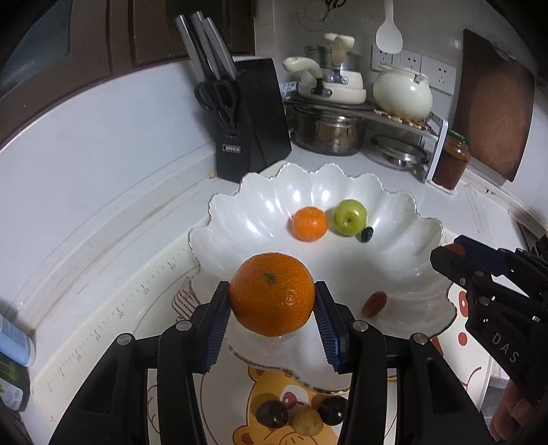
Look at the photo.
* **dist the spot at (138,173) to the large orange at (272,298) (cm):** 33.1
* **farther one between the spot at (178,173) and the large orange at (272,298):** spot at (178,173)
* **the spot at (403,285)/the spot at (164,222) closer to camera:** spot at (403,285)
